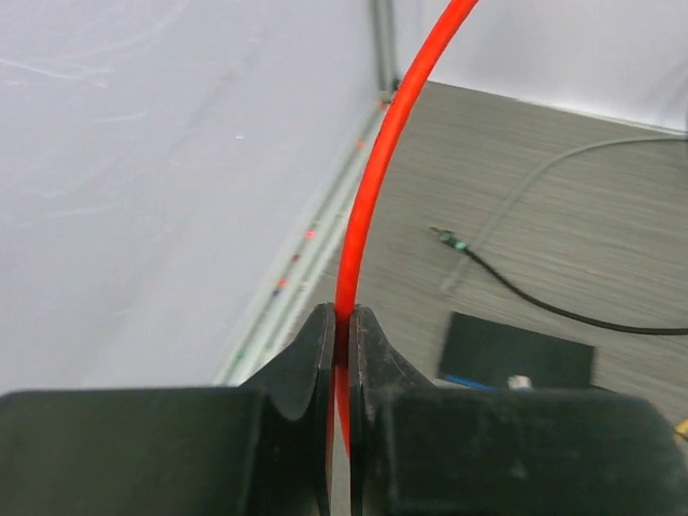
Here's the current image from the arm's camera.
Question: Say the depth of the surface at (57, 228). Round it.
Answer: The distance from the camera to the surface at (57, 228) is 31 cm.

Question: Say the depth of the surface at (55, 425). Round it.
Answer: The distance from the camera to the surface at (55, 425) is 3 cm.

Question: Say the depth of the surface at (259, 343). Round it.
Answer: The distance from the camera to the surface at (259, 343) is 54 cm.

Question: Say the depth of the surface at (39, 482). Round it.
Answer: The distance from the camera to the surface at (39, 482) is 3 cm.

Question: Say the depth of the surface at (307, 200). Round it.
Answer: The distance from the camera to the surface at (307, 200) is 62 cm.

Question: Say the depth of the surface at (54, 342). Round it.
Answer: The distance from the camera to the surface at (54, 342) is 34 cm.

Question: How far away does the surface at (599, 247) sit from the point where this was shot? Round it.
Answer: The camera is separated from the surface at (599, 247) by 51 cm.

